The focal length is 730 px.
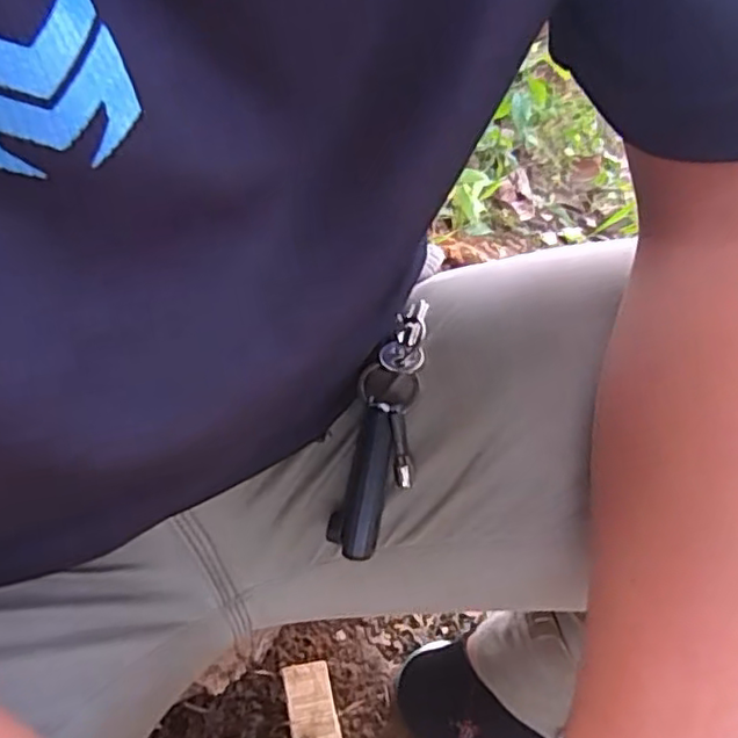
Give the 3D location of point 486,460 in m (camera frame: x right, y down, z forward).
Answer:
(0.053, 0.041, 0.329)

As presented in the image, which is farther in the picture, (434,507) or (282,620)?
(282,620)

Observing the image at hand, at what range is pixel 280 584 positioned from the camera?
354mm

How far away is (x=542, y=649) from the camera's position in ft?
1.448

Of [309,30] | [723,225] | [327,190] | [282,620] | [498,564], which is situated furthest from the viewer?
[282,620]

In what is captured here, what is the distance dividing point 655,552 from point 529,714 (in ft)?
0.886

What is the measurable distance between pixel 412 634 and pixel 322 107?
535mm

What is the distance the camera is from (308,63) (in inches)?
7.26

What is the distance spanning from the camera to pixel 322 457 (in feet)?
1.132

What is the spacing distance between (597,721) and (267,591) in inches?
6.71

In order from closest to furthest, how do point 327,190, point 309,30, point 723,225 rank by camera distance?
point 309,30, point 327,190, point 723,225

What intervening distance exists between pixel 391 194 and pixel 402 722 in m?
0.488

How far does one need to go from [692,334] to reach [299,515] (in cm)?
19.5

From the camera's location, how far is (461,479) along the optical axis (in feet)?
1.093

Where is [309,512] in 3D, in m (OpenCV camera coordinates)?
(-0.029, 0.069, 0.348)

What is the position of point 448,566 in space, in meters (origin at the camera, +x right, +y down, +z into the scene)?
(0.037, 0.092, 0.336)

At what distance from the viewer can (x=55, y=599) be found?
30.3 centimetres

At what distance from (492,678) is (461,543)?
0.647 ft

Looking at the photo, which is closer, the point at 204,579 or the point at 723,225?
the point at 723,225

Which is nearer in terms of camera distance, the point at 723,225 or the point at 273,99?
the point at 273,99

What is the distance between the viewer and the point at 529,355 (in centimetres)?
33.3

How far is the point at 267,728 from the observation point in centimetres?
56.3

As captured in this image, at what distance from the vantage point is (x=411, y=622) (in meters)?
0.640
